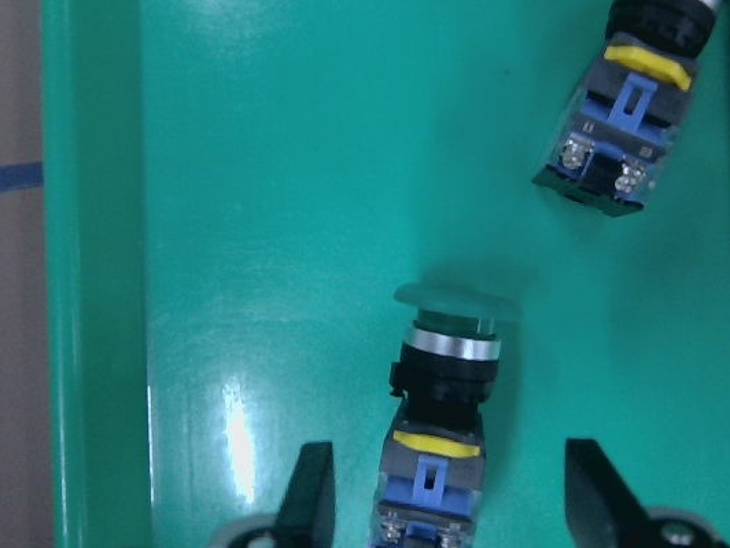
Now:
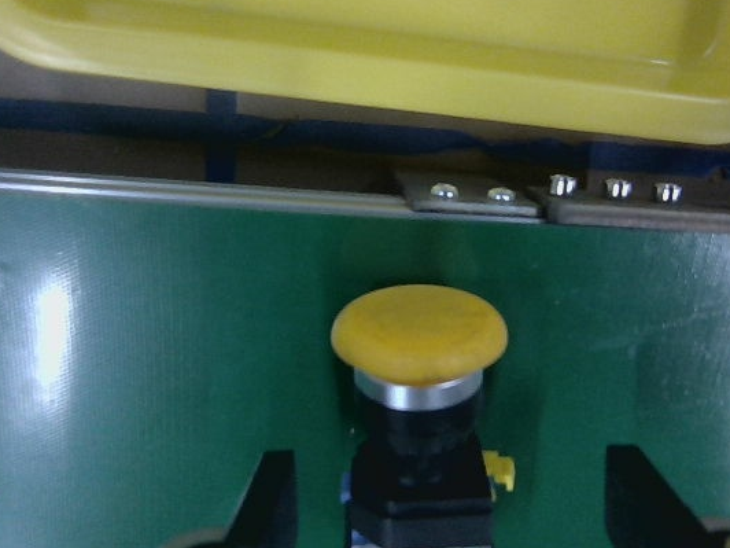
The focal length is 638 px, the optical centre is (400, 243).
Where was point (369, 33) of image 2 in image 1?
out of view
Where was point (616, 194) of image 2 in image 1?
out of view
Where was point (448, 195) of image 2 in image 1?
out of view
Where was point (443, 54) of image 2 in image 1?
out of view
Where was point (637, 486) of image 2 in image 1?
on the gripper
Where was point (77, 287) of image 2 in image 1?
out of view
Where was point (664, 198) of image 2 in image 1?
out of view
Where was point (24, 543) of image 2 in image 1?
out of view
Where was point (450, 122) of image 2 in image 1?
out of view
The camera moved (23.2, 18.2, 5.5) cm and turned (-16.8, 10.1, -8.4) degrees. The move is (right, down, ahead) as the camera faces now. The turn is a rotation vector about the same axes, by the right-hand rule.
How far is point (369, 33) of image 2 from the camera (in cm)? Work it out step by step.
In image 1: out of view, so can't triangulate
Estimated depth: about 20.7 cm
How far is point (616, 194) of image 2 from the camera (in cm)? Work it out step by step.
In image 1: out of view, so can't triangulate
Estimated depth: about 16.7 cm
